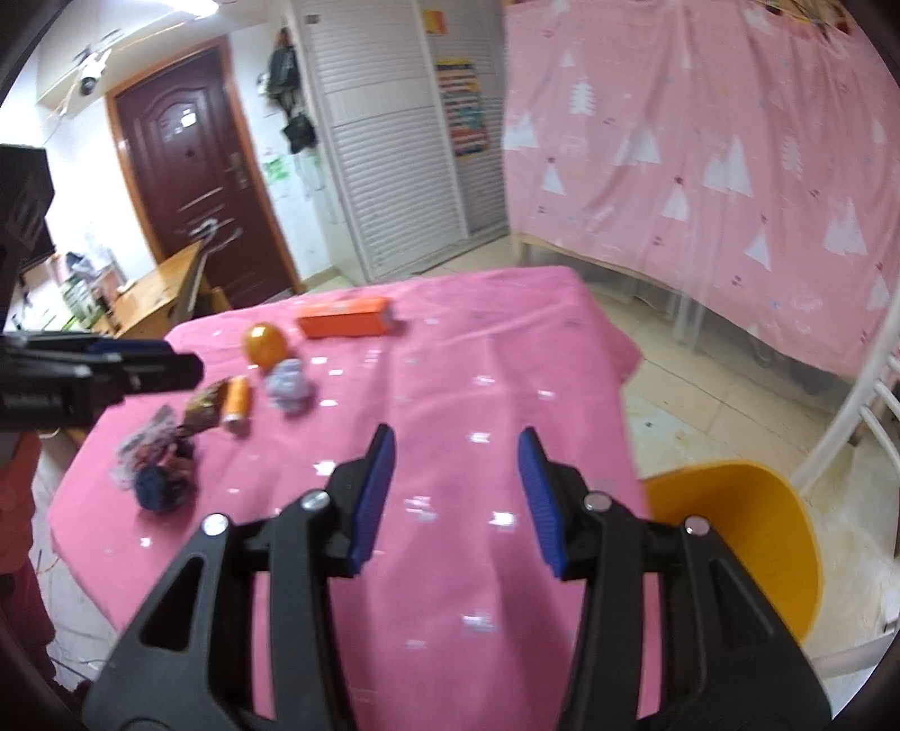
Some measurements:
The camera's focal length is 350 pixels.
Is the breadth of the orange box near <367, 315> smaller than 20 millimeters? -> no
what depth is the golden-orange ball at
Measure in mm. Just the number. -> 254
